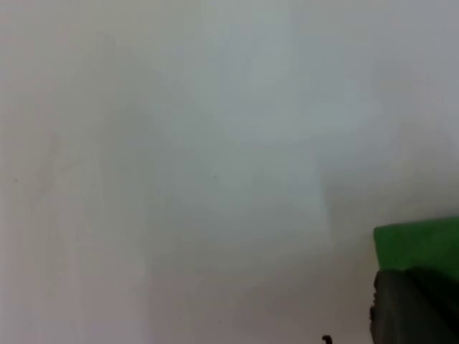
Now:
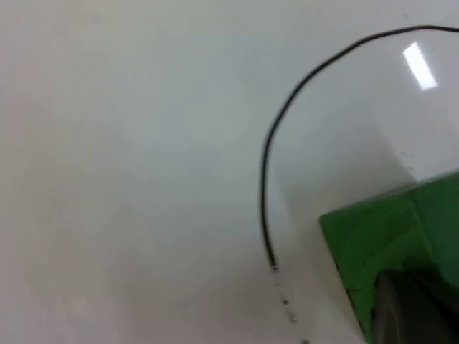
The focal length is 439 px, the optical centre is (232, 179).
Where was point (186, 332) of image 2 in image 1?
out of view
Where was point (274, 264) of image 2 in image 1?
out of view
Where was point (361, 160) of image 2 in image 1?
out of view
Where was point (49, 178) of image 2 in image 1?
[414, 137]
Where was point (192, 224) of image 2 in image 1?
out of view
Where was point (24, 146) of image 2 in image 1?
[396, 105]
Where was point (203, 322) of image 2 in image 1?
out of view
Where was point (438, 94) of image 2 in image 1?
out of view
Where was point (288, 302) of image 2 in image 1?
out of view
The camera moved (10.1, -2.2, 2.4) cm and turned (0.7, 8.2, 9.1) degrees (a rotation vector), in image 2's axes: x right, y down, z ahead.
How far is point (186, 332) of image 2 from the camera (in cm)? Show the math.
In image 1: out of view, so can't triangulate
Estimated depth ≈ 14.8 cm
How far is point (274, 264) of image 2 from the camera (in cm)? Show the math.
In image 1: out of view, so can't triangulate
Estimated depth ≈ 16.3 cm
